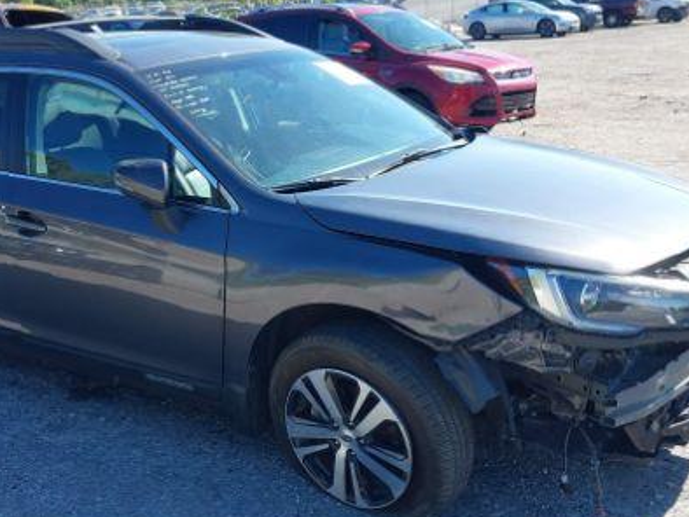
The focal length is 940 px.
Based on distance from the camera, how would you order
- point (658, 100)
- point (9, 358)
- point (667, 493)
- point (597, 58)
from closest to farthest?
point (667, 493) < point (9, 358) < point (658, 100) < point (597, 58)

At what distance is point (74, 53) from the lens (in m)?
4.33

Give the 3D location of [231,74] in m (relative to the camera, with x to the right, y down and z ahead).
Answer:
(-0.53, -0.86, 4.43)

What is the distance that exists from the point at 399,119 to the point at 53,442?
91.6 inches

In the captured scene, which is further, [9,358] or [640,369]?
[9,358]

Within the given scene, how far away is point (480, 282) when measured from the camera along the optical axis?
129 inches

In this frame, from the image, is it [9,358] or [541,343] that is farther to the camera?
[9,358]

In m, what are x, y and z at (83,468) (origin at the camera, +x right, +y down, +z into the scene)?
(-1.17, 0.94, 4.09)

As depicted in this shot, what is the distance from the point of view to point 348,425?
11.9 feet

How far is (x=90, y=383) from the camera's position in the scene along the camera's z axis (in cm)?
480

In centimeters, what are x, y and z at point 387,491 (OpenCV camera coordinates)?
(17, 91, 362)

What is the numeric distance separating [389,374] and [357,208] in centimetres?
64

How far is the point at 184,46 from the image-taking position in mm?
4591

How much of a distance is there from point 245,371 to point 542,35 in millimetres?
35820

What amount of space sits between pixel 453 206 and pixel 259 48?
5.73ft

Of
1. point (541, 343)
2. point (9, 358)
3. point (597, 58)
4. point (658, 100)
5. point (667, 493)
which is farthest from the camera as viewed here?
point (597, 58)

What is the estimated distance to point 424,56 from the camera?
12.4 metres

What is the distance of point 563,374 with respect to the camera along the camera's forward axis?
3251mm

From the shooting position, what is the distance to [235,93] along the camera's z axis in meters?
4.31

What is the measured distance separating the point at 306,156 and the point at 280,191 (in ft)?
1.36

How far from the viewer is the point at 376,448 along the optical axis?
3.60 meters

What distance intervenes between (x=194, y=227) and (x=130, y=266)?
0.40 meters

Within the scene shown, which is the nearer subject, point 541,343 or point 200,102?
point 541,343
